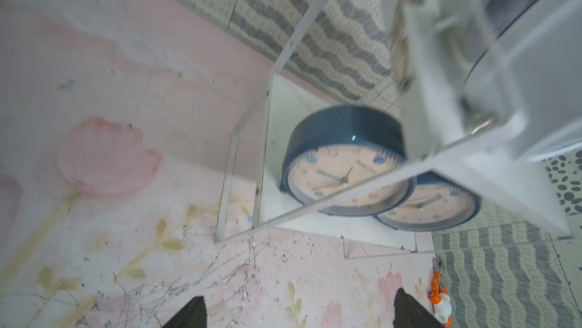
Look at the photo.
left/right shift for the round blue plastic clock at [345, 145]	0.033 metres to the right
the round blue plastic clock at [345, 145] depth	0.164 metres
